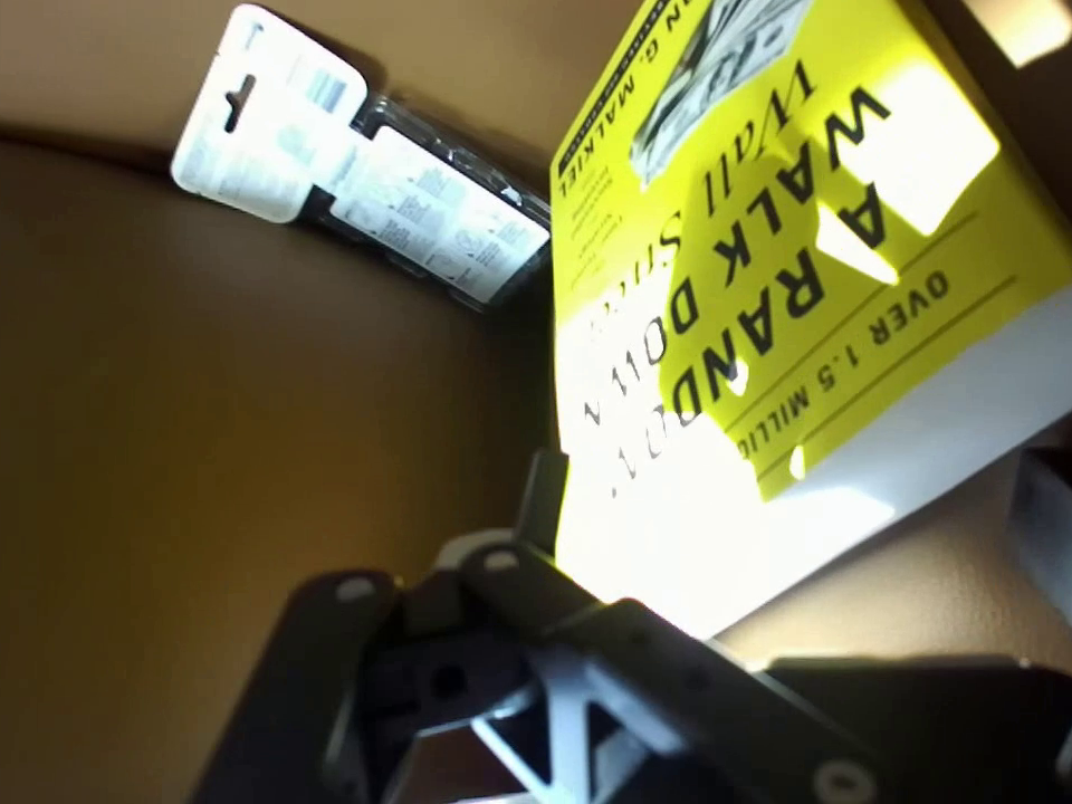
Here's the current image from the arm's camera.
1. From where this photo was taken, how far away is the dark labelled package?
38.3 cm
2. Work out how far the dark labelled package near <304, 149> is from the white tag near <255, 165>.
2.6 cm
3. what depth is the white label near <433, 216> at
41.0 cm
